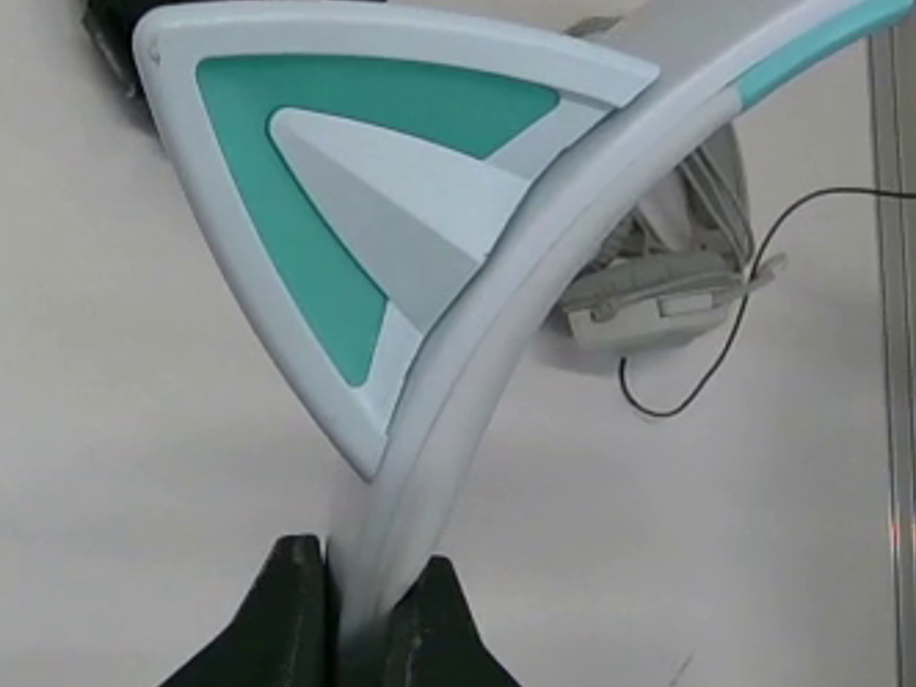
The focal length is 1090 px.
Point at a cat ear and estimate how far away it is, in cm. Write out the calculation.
Position in the image: (357, 147)
Endpoints: (146, 16), (487, 256)
Size in pixels = sqrt((487 - 146)^2 + (256 - 16)^2) = 417 px
True size: about 4.1 cm
Depth = focal length * true size / size in pixels = 1090 * 4.1 / 417 = 10.7 cm
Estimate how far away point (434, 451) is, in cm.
11.8
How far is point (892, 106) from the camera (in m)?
0.915
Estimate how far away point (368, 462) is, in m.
0.119
